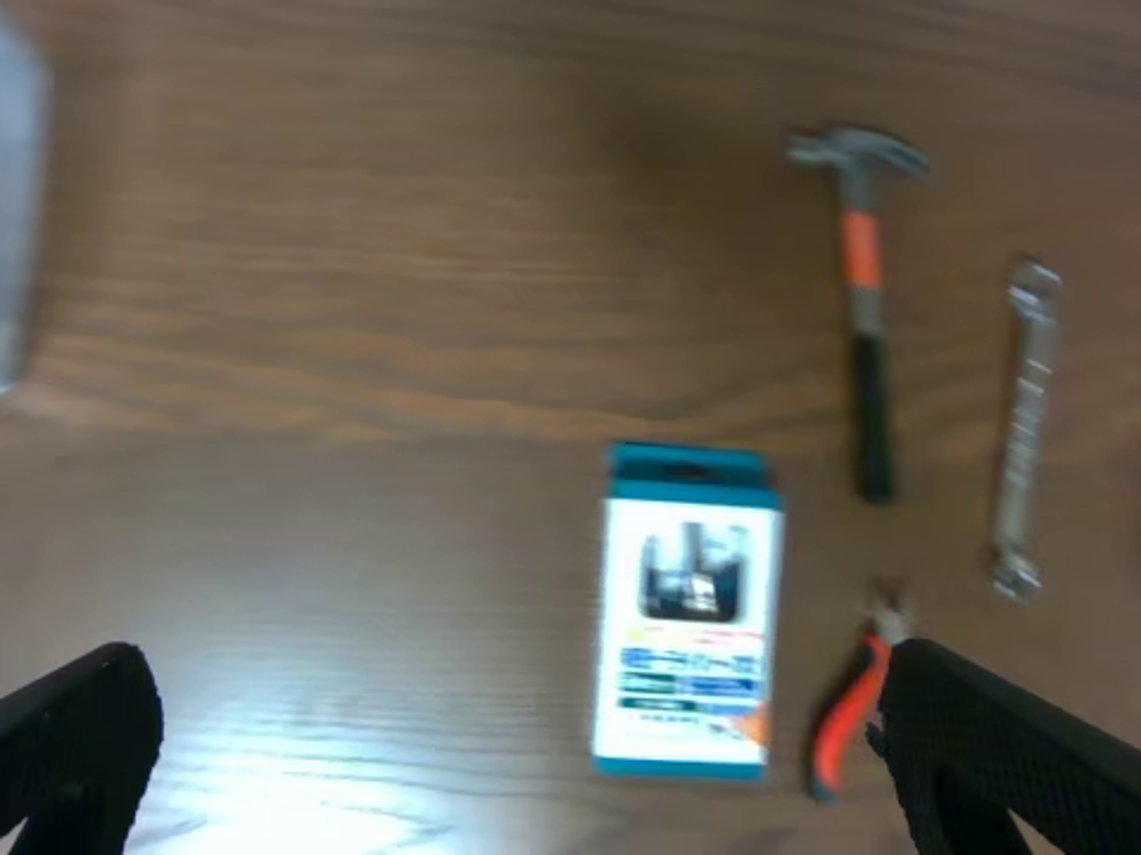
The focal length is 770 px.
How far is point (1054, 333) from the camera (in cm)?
38.7
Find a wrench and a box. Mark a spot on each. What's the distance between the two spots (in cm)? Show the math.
Wrench: pixel (1030, 281), depth: about 38.5 cm
Box: pixel (692, 502), depth: about 35.1 cm
Gap in the image plane: about 20.9 cm
Depth gap = 38.5 - 35.1 = 3.4 cm
Distance = sqrt(gap in the image plane^2 + depth gap^2) = sqrt(20.9^2 + 3.4^2) = 21.2 cm
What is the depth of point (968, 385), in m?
0.383
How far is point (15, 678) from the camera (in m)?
0.353
